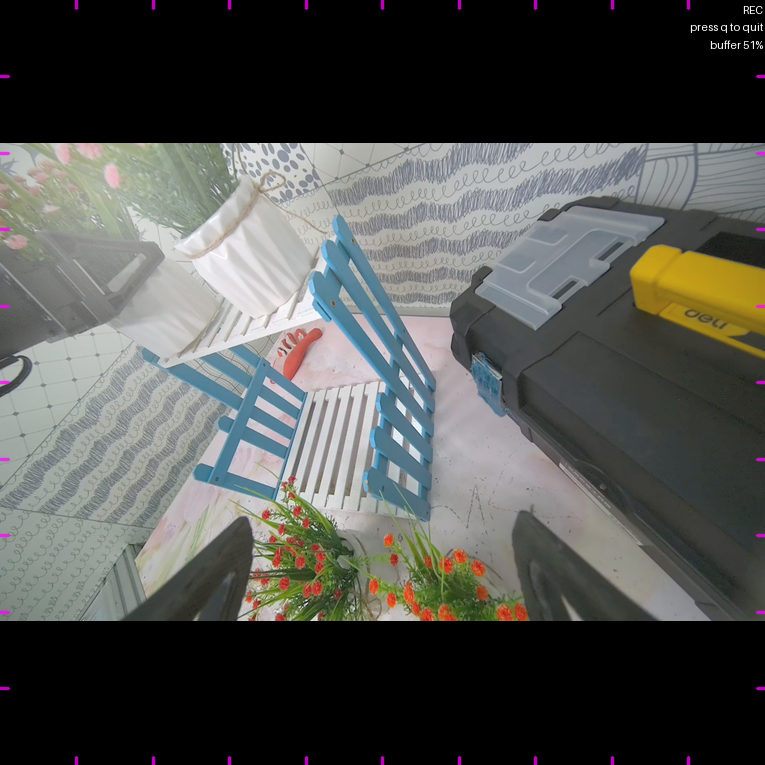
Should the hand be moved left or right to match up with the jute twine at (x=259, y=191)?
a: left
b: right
a
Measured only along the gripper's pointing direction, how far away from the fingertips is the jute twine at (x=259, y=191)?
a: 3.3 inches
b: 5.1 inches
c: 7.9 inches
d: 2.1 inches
c
